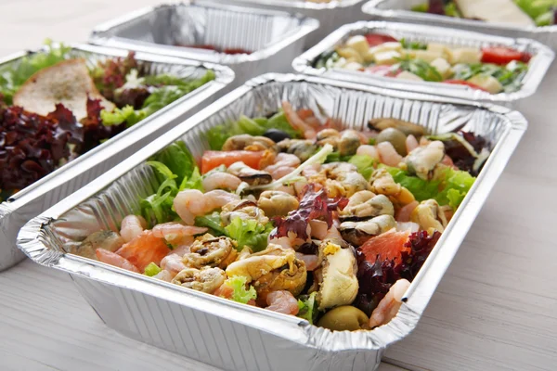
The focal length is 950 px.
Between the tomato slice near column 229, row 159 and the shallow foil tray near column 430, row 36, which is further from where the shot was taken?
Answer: The shallow foil tray
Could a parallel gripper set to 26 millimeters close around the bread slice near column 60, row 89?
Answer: No
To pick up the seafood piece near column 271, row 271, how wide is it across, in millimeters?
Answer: 25 millimeters
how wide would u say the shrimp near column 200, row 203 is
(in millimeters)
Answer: 12 millimeters
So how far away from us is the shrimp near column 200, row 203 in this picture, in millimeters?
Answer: 429 millimeters
